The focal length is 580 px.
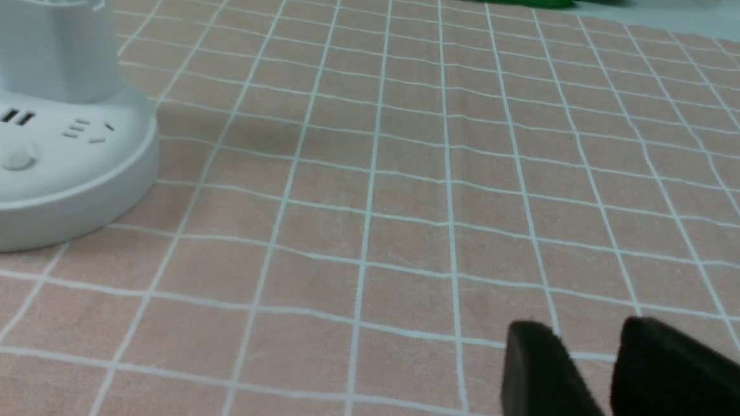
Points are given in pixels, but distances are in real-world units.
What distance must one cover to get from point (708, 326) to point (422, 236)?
0.487ft

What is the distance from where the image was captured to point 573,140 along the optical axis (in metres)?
0.408

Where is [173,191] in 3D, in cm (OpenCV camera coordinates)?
(-10.6, -0.9, 31.3)

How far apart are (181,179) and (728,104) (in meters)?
0.437

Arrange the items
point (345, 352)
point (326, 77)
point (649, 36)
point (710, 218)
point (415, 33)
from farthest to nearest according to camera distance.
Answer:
point (649, 36) > point (415, 33) > point (326, 77) > point (710, 218) > point (345, 352)

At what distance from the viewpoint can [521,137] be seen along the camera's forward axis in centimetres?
40.3

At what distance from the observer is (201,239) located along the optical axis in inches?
11.39

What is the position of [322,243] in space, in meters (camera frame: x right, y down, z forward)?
(-0.025, 0.018, 0.299)

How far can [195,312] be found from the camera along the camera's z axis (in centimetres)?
25.6

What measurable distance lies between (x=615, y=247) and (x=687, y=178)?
0.106 meters

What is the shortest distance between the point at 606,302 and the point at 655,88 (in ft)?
0.882

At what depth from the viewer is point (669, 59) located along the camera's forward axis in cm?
53.8

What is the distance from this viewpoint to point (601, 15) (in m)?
0.600

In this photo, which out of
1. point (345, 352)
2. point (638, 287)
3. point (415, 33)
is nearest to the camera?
point (345, 352)

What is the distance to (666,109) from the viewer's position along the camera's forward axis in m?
0.461

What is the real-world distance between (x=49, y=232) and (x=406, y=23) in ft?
1.171

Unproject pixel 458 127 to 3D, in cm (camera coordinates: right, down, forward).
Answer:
(6.1, -5.6, 40.2)

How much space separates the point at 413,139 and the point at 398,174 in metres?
0.042

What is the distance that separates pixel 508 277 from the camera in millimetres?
299

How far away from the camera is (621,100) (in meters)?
0.462

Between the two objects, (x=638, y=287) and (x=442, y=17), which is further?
(x=442, y=17)

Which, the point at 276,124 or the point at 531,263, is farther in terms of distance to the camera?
the point at 276,124
